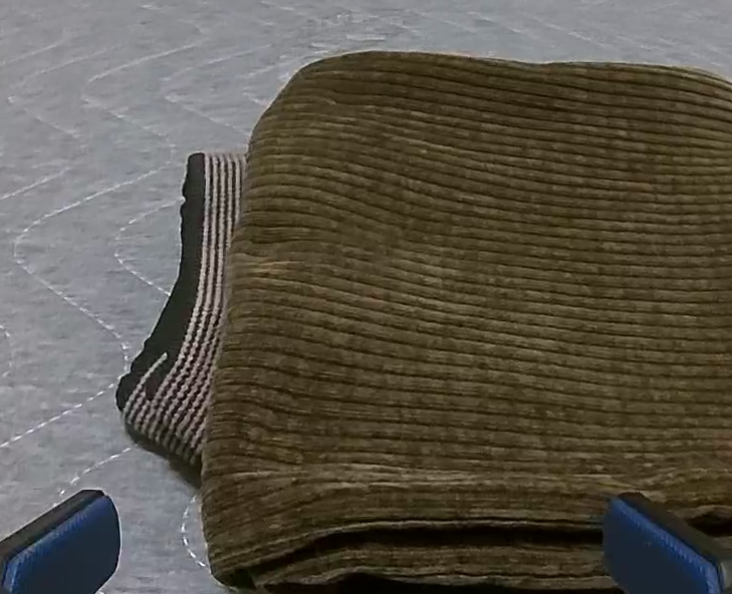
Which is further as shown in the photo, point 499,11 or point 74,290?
point 499,11

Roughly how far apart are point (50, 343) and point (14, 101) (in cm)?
19.9

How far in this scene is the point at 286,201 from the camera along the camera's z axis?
0.25m

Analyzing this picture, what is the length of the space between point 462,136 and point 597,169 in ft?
0.18

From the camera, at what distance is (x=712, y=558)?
0.297 ft

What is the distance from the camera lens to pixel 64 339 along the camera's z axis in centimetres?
27.2

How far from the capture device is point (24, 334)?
271 mm

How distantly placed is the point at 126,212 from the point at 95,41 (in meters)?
0.19

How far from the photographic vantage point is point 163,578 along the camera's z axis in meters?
0.21

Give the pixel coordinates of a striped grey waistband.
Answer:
(187,310)

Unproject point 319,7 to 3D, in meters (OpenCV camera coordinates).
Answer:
(-0.033, -0.208, 0.499)

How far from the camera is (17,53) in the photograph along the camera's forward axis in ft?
1.42

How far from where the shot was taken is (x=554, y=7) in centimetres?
53.6

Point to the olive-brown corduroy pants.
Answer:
(539, 310)

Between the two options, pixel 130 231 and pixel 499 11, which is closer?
pixel 130 231

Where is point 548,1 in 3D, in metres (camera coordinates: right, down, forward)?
(0.145, -0.237, 0.543)

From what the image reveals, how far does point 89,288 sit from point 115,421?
0.07 meters

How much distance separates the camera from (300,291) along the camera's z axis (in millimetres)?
227

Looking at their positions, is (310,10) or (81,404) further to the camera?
(310,10)
